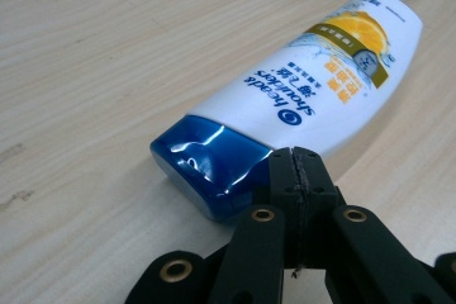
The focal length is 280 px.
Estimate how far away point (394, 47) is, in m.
0.152
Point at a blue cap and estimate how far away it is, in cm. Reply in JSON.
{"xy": [212, 161], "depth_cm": 11.1}
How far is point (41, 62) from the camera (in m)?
0.163
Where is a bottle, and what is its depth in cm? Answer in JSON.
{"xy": [303, 100], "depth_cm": 12.6}
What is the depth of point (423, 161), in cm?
15.2
